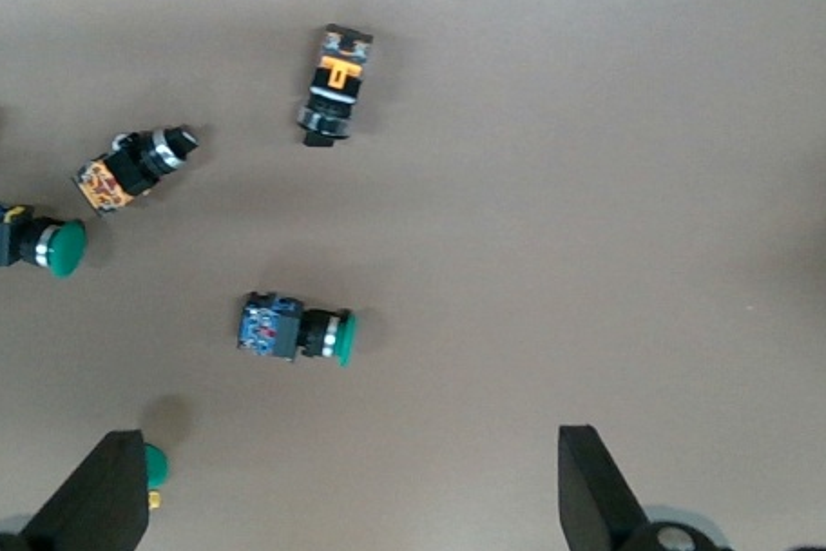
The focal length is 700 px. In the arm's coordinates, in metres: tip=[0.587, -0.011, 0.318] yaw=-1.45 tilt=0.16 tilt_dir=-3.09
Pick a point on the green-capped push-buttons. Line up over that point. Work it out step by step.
Green-capped push-buttons: pixel (296, 328)
Going straight down, the gripper lands at: (382, 142)
Offset right in the picture ≈ -0.060 m
Offset up in the picture ≈ -0.125 m
Picture right, in the arm's axes = (cos(yaw), sin(yaw)) = (cos(-1.45), sin(-1.45)) = (0.121, -0.993)
Picture up, in the arm's axes = (-sin(yaw), cos(yaw)) = (0.993, 0.121)
Move = offset right * picture right + offset up * picture up = -0.060 * (0.121, -0.993) + (-0.125) * (0.993, 0.121) = (-0.131, 0.044) m
Target = tip + move = (0.587, -0.011) + (-0.131, 0.044) = (0.456, 0.033) m
Length of the move = sqrt((-0.131)^2 + 0.044^2) = 0.138 m
Lined up before the move (within 0.02 m)? 0.138 >= 0.02, so no
